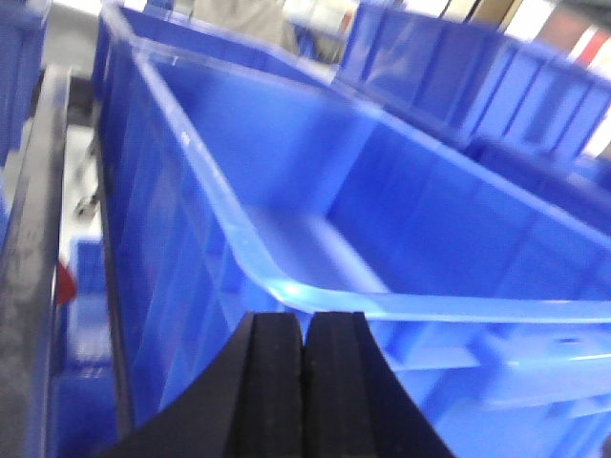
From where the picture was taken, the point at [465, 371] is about 191 mm away.
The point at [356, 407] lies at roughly 77 mm from the camera.
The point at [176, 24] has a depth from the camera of 862 mm.
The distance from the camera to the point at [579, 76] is 764 mm.
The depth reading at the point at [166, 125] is 301 mm.
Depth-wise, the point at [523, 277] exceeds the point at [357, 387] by 324 mm.
